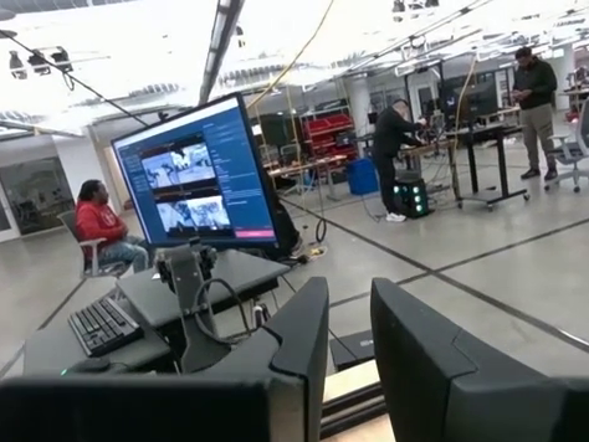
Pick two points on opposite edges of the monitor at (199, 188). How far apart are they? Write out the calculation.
True size ≈ 41.2 cm
Edges: (175, 117), (219, 248)
Apparent size = √((219 − 175)² + (248 − 117)²) = 138 px
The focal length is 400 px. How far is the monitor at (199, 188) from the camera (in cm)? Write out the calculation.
Depth = focal length × true size ÷ apparent size = 400 × 41.2 ÷ 138 = 119.4 cm
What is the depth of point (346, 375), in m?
0.926
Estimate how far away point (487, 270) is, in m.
3.378
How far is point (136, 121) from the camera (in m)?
5.466
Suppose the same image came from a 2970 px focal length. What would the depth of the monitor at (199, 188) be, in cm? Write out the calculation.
Depth = focal length × true size ÷ apparent size = 2970 × 41.2 ÷ 138 = 886.7 cm
